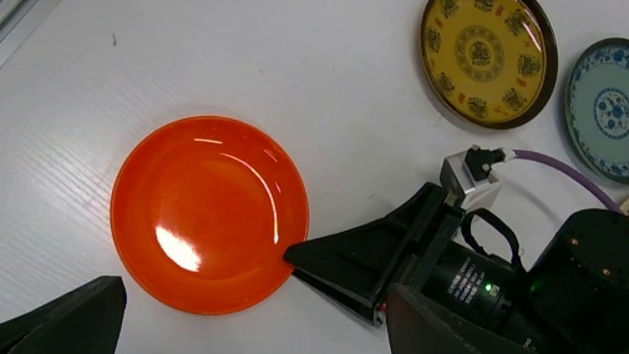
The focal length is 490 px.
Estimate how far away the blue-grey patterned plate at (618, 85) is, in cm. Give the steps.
Physical size ≈ 14.6 cm
Opposite edges: (617, 39), (617, 181)
Size in the image = 181 − 39 = 142 px
Distance = focal length × physical size / size in the image = 490 × 14.6 / 142 = 50.4 cm
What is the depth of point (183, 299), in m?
0.368
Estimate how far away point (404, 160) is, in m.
0.434
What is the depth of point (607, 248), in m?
0.258
